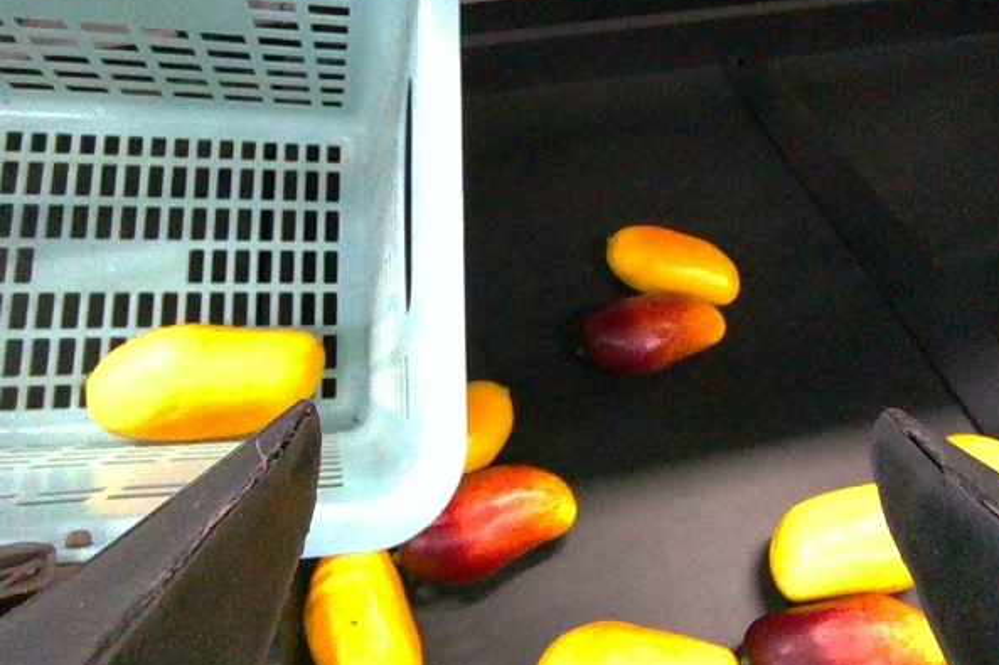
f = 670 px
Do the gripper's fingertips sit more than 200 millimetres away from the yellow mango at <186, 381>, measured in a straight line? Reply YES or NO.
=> YES
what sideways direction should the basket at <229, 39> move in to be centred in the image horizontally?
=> right
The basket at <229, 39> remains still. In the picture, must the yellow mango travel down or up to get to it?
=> up
